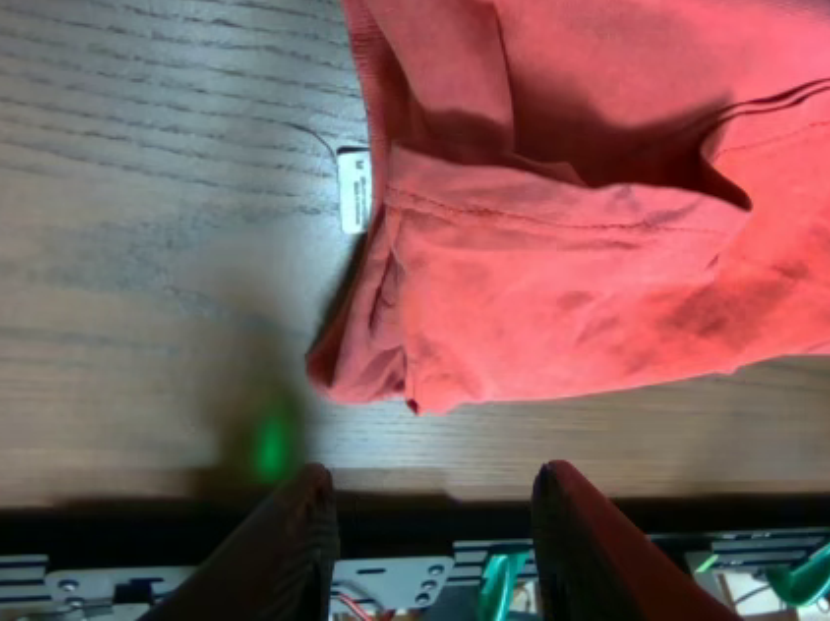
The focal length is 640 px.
**Question:** Suppose you stand behind the camera facing the same way. Which shoulder, right or left, is the T-shirt @ column 716, row 128 farther from?
**Answer:** left

**Question:** Hit the T-shirt @ column 716, row 128 from its right side, as seen in the image: would it move toward the picture's middle?
**Answer:** yes

